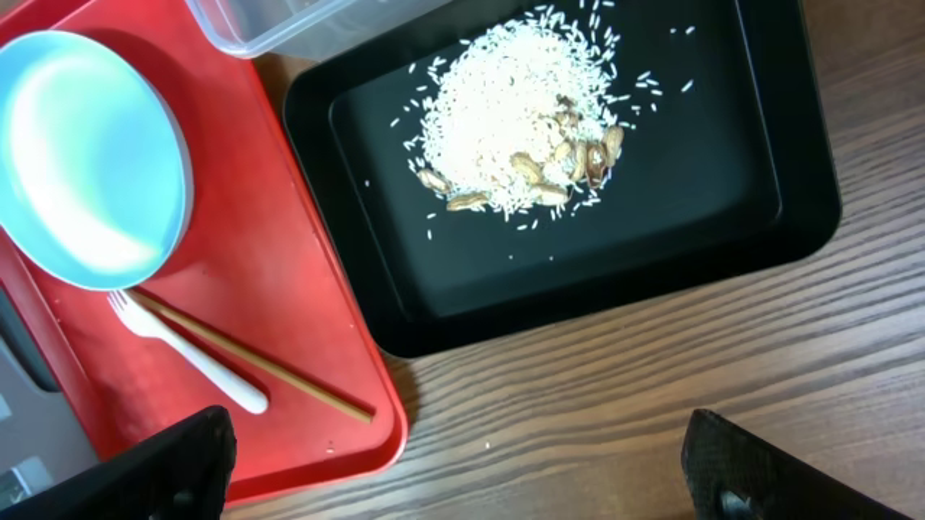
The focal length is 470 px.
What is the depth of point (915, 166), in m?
0.256
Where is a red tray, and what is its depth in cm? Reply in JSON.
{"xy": [252, 276], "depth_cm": 35.3}
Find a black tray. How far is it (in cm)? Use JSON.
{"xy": [717, 210], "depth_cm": 27.8}
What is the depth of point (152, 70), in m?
0.328
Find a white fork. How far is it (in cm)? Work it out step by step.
Position in the image: (136, 317)
Edge pixels: (109, 298), (264, 411)
Apparent size = sqrt((264 - 109)^2 + (411 - 298)^2) = 192 px
Physical size ≈ 15.9 cm
Depth = focal length * physical size / apparent size = 470 * 15.9 / 192 = 38.9 cm
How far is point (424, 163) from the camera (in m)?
0.305
